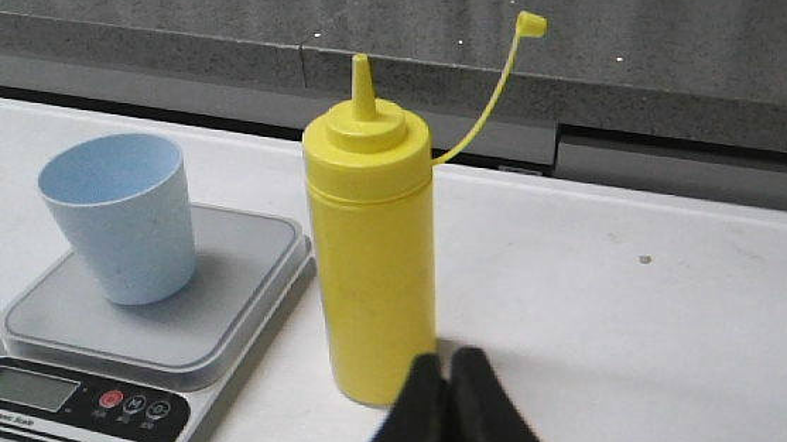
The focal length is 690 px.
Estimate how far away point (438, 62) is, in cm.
56.2
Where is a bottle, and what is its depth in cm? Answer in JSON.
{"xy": [369, 167], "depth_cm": 31.0}
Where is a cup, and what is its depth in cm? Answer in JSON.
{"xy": [123, 242], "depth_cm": 37.2}
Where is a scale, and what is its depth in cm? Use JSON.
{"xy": [108, 386], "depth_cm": 37.9}
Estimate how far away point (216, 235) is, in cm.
46.7
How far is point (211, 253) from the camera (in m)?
0.452
